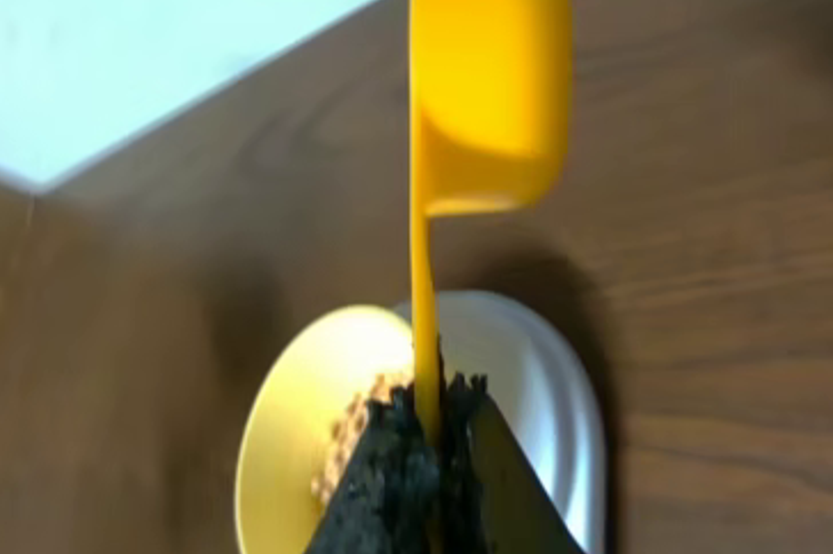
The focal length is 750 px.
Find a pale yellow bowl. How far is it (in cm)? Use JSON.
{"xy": [353, 346], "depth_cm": 32.1}
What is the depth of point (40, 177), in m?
0.96
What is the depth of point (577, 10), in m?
0.41
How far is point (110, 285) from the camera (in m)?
0.71
